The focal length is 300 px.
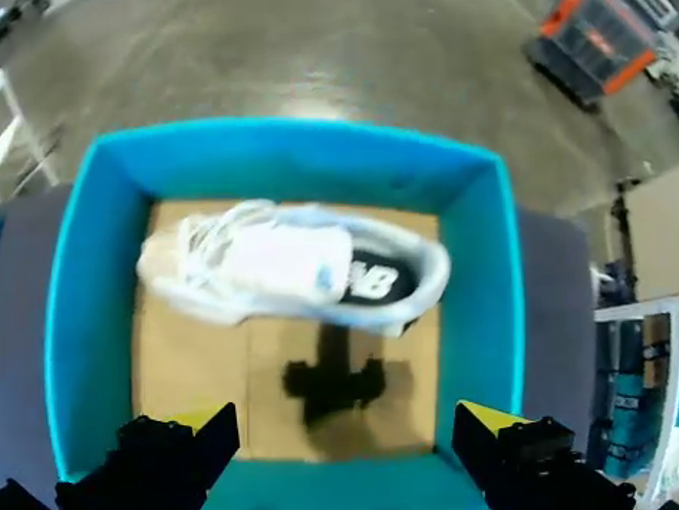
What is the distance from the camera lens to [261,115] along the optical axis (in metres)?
1.313

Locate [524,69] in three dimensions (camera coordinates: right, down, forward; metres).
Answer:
(1.487, -1.607, 1.810)

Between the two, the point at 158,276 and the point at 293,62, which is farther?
the point at 293,62

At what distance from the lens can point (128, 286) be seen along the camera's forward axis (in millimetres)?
276

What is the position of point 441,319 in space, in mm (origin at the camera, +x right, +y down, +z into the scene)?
(116, 71, 323)

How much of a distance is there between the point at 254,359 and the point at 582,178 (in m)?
2.265

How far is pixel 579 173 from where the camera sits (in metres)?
1.559

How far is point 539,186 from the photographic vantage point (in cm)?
143.7

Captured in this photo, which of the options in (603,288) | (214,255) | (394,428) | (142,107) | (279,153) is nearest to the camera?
(214,255)

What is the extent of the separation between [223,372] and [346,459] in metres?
0.162

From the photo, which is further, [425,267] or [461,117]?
[461,117]

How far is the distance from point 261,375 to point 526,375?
0.337 m

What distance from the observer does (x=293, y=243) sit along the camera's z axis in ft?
0.795

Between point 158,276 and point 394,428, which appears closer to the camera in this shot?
point 158,276

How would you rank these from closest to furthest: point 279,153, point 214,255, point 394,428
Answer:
point 214,255 < point 279,153 < point 394,428

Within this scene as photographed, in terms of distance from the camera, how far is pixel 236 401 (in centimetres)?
27.4

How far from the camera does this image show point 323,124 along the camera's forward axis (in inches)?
8.69

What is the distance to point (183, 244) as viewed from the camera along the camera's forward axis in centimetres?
22.4

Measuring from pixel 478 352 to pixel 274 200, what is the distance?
0.869ft

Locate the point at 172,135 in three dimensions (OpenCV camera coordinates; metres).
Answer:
(-0.139, -0.105, 0.213)

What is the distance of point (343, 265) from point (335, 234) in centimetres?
2.6

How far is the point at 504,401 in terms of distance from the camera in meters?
0.189

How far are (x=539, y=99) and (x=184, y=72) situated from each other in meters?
2.397
